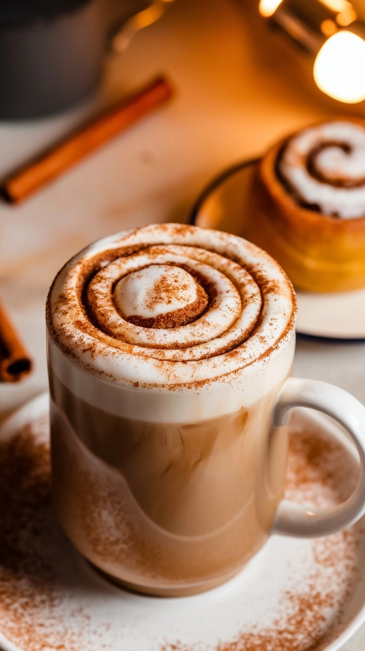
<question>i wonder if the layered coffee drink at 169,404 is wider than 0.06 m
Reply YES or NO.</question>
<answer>YES.</answer>
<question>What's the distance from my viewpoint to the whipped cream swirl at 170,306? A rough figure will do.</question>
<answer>Approx. 38 cm.</answer>
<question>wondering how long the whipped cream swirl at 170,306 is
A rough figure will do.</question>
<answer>Approx. 8 cm.</answer>
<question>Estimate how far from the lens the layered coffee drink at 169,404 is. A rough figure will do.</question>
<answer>Approx. 36 cm.</answer>
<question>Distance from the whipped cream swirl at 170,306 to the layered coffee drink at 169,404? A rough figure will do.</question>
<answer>Approx. 4 cm.</answer>
